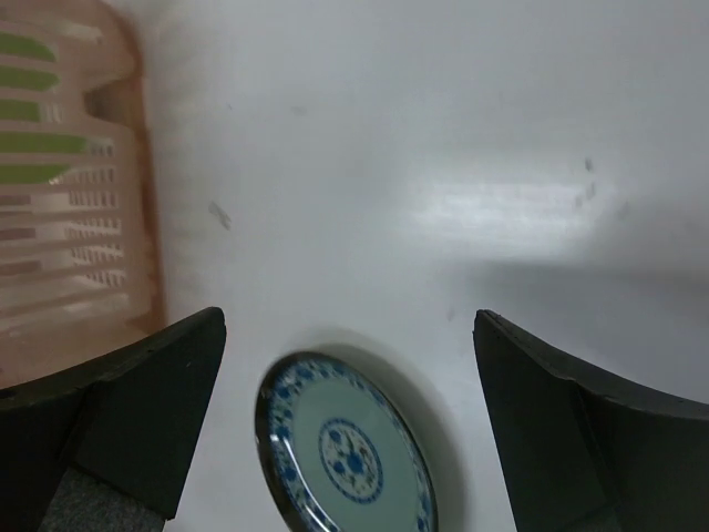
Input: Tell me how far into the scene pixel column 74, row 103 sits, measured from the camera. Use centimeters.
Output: 33.4 cm
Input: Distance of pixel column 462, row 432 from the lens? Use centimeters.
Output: 21.4 cm
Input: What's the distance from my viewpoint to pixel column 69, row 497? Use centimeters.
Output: 7.3 cm
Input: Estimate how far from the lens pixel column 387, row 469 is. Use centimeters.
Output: 24.5 cm
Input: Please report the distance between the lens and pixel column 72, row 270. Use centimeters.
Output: 34.2 cm
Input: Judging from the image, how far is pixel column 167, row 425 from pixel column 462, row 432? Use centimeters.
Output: 15.1 cm
